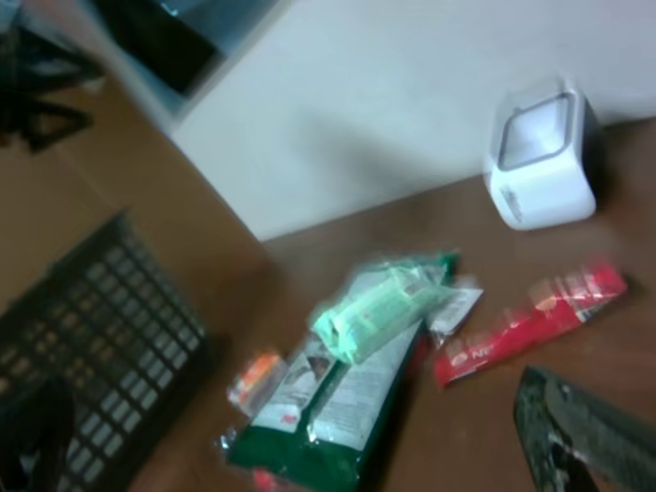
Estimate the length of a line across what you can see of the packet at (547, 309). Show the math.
True size ≈ 14.9 cm
Opposite edges: (436, 360), (620, 277)
Size in the image = √((620 - 436)² + (360 - 277)²) = 202 px
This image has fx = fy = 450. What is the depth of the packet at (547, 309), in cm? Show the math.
Depth = focal length · true size / size in the image = 450 · 14.9 / 202 = 33.2 cm
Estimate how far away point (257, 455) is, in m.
0.41
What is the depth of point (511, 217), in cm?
43.9
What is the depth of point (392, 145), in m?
0.72
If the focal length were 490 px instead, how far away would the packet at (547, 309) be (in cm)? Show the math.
Depth = focal length · true size / size in the image = 490 · 14.9 / 202 = 36.1 cm
